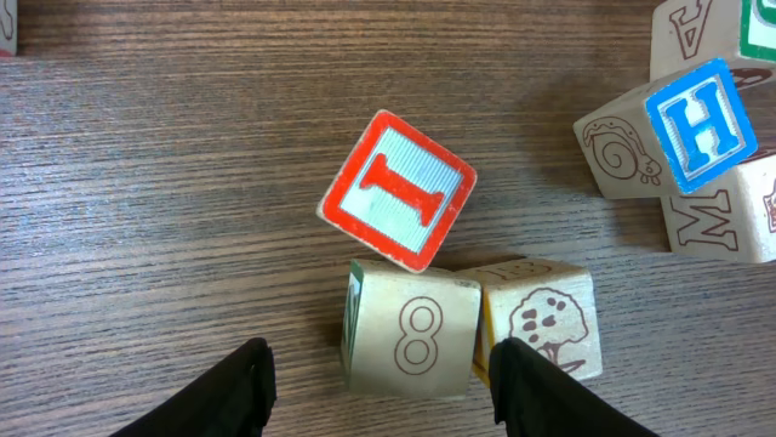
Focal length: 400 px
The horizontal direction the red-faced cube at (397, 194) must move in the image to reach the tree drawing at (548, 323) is right.
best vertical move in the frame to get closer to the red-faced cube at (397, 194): up
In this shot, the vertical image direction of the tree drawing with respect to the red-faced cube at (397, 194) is down.
